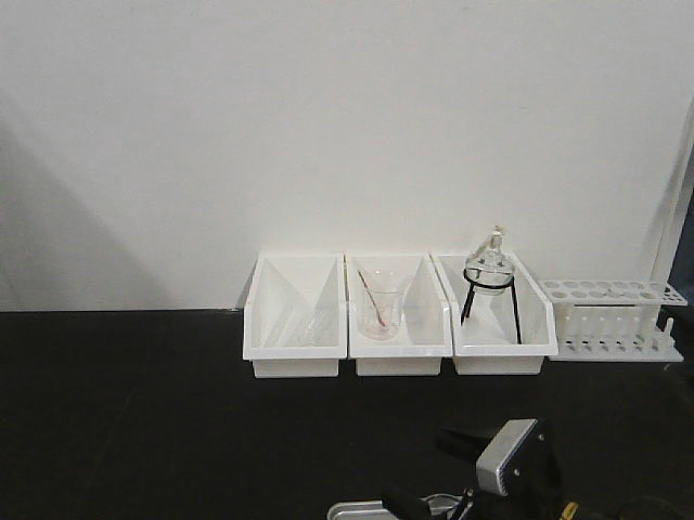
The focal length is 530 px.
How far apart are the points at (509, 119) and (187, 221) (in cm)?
57.9
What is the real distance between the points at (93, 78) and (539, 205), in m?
0.77
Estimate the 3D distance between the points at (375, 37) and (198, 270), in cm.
50.6
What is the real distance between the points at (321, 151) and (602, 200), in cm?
50.8
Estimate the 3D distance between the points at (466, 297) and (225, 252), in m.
0.45
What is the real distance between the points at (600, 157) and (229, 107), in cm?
63.4
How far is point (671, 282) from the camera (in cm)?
99.2
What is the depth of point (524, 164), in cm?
92.1
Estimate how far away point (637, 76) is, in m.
0.86
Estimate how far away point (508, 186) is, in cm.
93.5
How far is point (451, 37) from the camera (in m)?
0.83
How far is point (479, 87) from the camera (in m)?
0.87
